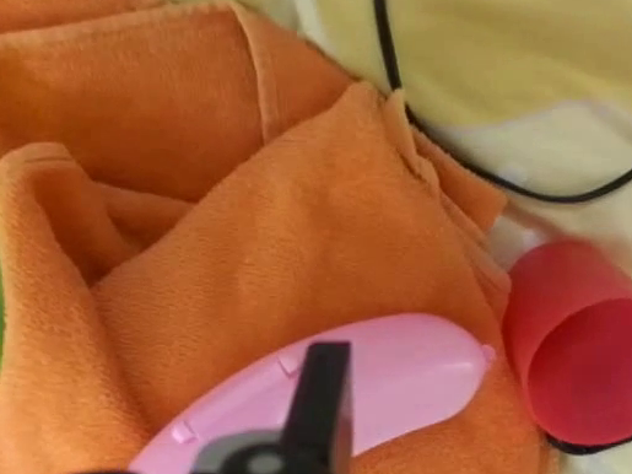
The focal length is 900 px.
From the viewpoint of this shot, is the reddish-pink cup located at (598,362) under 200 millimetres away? No
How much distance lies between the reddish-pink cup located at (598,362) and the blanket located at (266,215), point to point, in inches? Roughly 6.2 inches
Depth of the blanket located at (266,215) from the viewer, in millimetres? Roughly 376 millimetres
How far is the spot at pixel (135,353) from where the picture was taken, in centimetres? Roughly 37.2 centimetres
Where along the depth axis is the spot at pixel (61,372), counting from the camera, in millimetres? Roughly 362 millimetres
